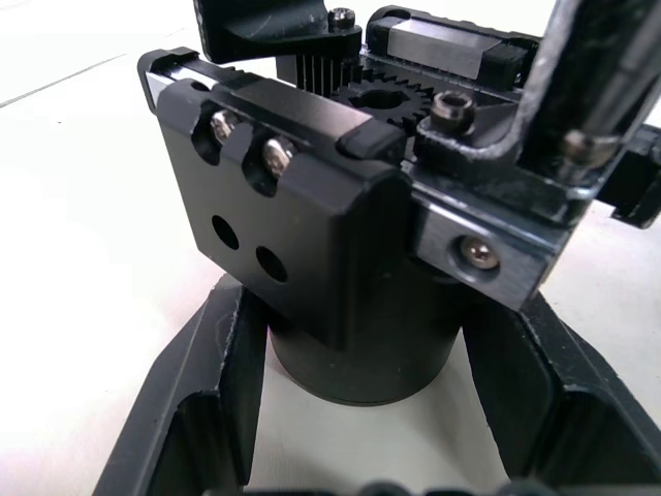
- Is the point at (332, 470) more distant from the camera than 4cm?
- yes
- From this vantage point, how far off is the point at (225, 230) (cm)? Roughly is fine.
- 6cm from the camera.
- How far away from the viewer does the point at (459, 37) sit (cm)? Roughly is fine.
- The camera is 7cm from the point at (459, 37).
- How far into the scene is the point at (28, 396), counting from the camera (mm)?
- I'd say 93mm.
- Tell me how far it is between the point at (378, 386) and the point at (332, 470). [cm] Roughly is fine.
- I'd say 2cm.
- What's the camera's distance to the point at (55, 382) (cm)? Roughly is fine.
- Around 10cm.
